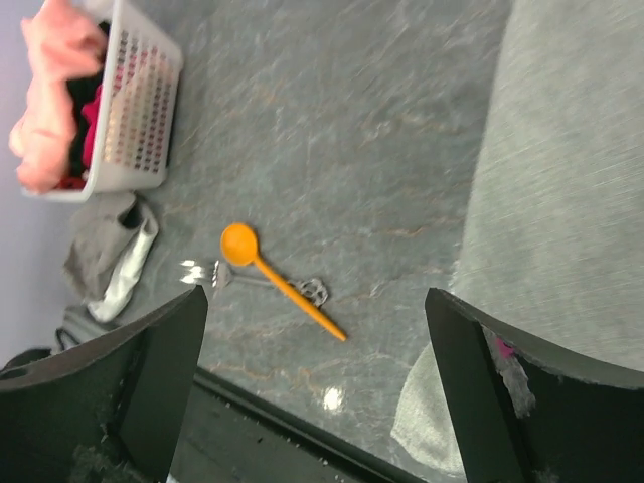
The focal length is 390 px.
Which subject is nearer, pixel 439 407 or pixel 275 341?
pixel 439 407

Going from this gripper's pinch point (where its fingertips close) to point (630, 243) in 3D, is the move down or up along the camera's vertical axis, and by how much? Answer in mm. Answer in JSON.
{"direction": "up", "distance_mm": 21}

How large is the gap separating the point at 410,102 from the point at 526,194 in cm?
11.1

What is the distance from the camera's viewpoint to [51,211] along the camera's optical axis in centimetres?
73.9

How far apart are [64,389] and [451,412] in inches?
4.18

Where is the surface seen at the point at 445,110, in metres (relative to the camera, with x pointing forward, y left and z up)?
(0.273, -0.087, 0.092)

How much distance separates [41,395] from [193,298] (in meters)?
0.075

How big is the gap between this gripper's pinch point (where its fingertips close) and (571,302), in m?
0.156

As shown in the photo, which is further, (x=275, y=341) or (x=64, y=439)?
(x=275, y=341)

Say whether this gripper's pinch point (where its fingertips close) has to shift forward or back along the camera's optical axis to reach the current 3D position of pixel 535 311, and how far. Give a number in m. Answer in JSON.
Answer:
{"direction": "forward", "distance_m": 0.077}

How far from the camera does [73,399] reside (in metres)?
0.070

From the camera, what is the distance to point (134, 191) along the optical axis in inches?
22.87

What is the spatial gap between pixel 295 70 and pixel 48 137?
0.339 meters

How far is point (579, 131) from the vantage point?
0.219 metres

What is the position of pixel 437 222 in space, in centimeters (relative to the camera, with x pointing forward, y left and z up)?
(27.1, -8.1, 1.4)

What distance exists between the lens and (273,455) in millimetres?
357

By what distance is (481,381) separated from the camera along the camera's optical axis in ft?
0.328

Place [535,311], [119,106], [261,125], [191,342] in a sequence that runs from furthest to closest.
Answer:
[119,106], [261,125], [535,311], [191,342]

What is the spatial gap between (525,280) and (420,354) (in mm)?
87

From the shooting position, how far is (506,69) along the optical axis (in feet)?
0.812

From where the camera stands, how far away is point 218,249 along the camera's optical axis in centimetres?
44.0

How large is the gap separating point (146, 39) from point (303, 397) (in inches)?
17.77

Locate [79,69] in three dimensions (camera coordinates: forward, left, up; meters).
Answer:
(0.494, 0.305, 0.219)

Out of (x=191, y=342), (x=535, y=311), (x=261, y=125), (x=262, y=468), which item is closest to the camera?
(x=191, y=342)

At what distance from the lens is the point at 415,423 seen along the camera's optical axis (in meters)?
0.270

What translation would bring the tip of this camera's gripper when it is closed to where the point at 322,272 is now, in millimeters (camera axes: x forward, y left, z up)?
(187, -4, -5)

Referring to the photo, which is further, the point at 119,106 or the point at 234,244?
the point at 119,106
